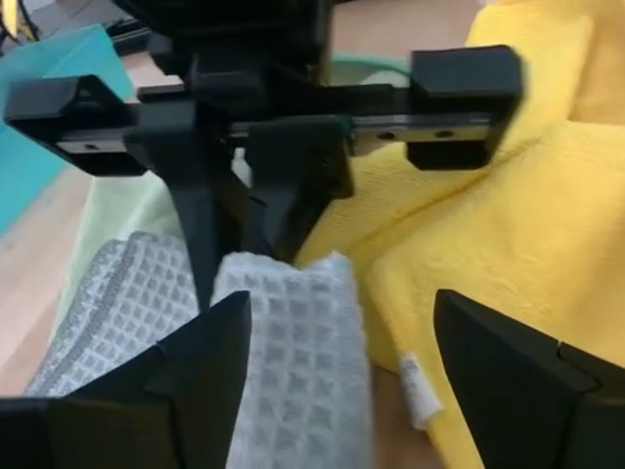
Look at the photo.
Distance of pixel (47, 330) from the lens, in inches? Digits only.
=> 10.0
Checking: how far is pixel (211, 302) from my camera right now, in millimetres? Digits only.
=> 131
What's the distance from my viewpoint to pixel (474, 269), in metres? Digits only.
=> 0.149
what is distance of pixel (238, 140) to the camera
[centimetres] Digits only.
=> 15.1
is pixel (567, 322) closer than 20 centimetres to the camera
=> yes
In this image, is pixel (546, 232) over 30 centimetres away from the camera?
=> no
